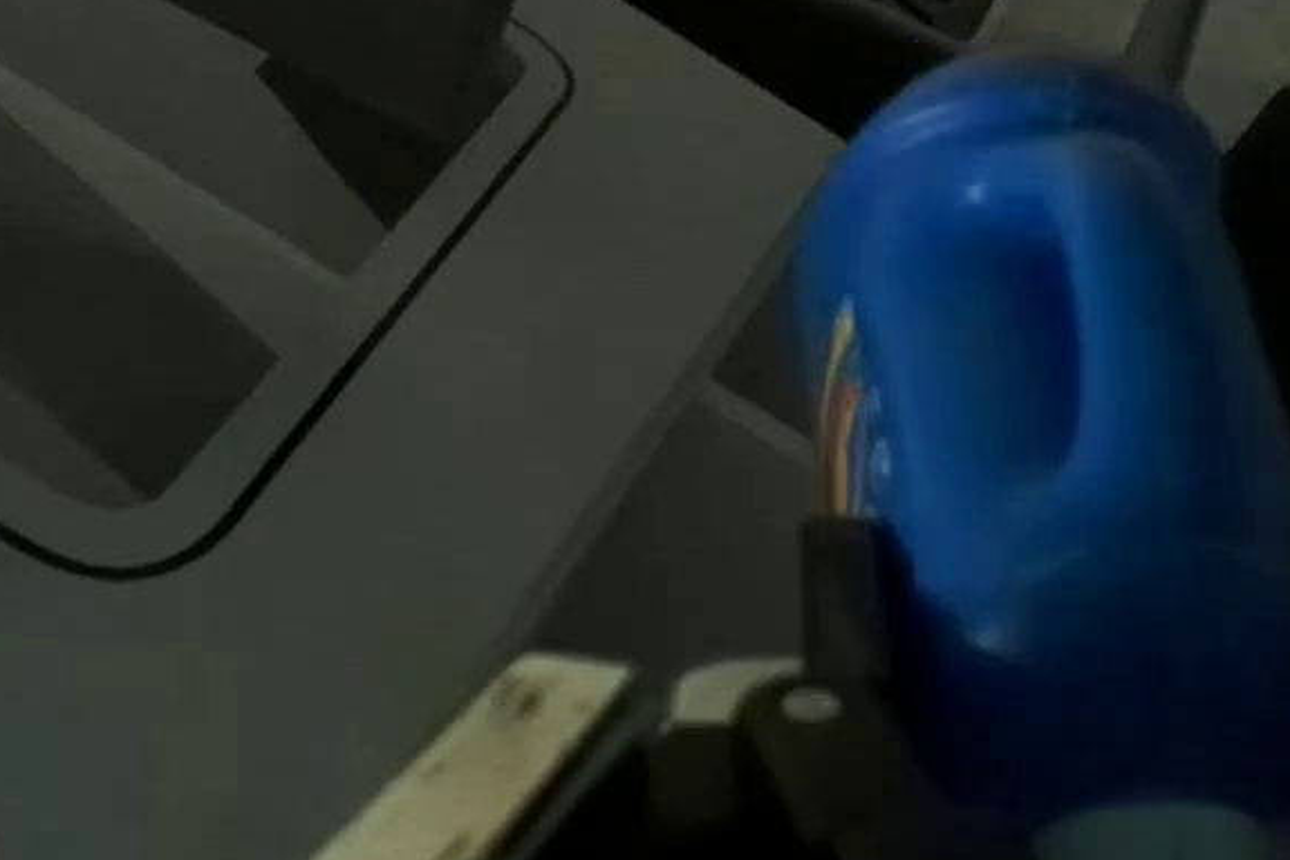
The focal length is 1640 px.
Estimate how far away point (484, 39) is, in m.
0.294
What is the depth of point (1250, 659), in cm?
13.8
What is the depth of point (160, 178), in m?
0.330
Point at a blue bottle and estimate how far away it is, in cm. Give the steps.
Position in the image: (1053, 424)
Endpoints: (877, 519), (1282, 409)
Size in the image = √((1282 − 877)² + (519 − 409)²) = 420 px
Physical size ≈ 3.9 cm
Depth = focal length × physical size / size in the image = 1640 × 3.9 / 420 = 15.2 cm
